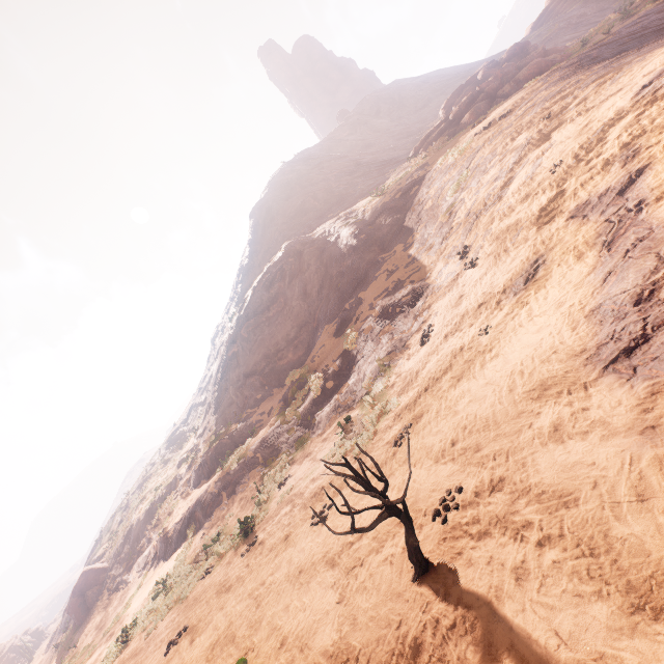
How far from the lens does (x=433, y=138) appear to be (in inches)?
1009

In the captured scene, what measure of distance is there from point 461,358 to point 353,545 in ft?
15.7

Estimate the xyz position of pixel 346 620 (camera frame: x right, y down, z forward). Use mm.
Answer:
(203, 4185, 4809)

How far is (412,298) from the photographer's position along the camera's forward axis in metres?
13.3

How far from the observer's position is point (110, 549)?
103 feet

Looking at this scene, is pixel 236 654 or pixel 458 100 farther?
pixel 458 100

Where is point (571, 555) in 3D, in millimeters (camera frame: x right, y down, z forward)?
(2250, 2103, 3123)

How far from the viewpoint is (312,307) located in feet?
74.3

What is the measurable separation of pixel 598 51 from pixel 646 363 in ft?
57.8

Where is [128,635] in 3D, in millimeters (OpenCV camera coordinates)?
(-8808, 13111, 14344)

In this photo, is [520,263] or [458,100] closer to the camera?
[520,263]

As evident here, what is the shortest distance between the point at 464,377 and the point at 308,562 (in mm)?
5173

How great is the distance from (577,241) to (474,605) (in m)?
6.96

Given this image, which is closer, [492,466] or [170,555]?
[492,466]

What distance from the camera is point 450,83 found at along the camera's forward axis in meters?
58.0

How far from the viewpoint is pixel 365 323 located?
1478cm

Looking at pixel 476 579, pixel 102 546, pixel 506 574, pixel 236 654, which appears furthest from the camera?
pixel 102 546

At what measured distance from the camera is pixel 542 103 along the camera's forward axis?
12.6 m

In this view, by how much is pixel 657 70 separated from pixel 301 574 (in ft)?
47.9

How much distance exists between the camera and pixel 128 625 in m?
15.2

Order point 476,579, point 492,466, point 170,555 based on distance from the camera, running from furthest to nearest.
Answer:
point 170,555, point 492,466, point 476,579

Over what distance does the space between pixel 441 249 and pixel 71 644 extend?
122 ft

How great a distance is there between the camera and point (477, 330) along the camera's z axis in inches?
329
